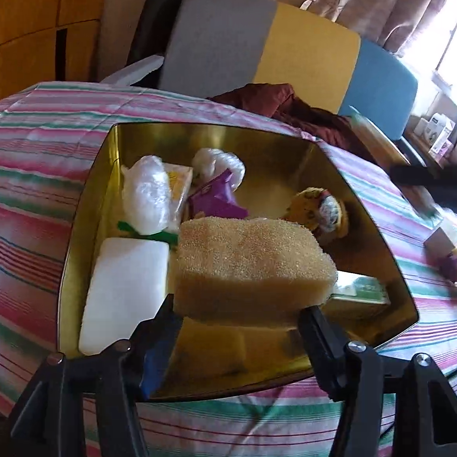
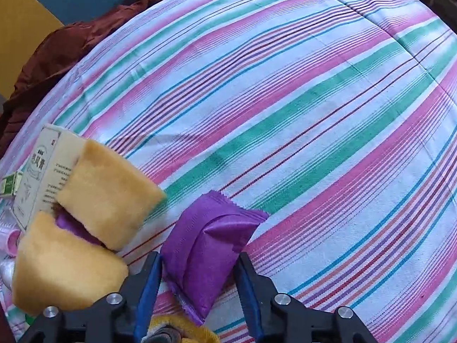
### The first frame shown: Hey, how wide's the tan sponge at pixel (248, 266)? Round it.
around 7 cm

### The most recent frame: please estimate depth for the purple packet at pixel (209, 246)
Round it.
around 10 cm

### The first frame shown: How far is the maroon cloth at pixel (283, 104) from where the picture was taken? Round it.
around 57 cm

